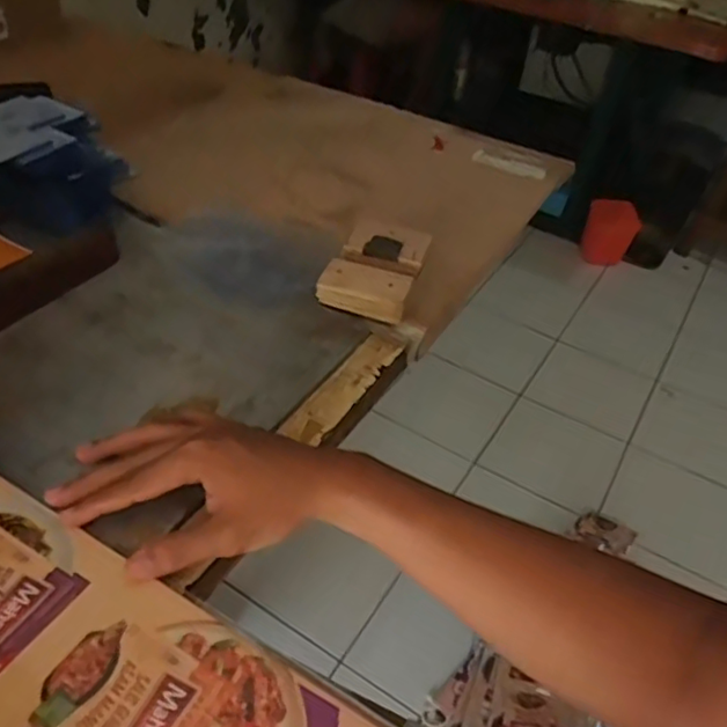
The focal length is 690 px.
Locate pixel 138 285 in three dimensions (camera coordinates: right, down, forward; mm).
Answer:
(-215, -75, 652)

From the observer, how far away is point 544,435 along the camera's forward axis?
1885mm

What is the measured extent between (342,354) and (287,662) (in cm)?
27.6

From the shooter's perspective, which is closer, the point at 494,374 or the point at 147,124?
the point at 147,124

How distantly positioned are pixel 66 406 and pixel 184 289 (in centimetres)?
18.0

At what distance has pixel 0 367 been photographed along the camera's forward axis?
542 millimetres

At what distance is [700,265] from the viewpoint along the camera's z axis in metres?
2.618

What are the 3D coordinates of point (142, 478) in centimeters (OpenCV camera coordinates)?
(-13.9, 7.3, 43.4)

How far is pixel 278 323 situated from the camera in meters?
0.622

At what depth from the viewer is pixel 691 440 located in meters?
1.892

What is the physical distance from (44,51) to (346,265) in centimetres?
79.8

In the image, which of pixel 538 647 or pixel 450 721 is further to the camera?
pixel 450 721

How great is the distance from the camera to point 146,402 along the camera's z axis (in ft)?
1.747

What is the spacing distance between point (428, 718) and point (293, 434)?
964mm

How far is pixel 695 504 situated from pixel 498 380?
2.021 ft

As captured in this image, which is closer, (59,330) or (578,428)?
(59,330)

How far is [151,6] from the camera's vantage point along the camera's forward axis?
2245 millimetres

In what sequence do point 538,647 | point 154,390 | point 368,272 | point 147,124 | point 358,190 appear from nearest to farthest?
point 538,647 → point 154,390 → point 368,272 → point 358,190 → point 147,124

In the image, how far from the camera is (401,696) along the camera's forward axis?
51.19 inches

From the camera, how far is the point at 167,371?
1.844 ft

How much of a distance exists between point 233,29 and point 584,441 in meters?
1.995

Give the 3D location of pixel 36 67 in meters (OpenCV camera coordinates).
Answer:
(-0.514, -0.465, 1.061)

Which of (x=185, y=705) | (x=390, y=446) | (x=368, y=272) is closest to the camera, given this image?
(x=185, y=705)
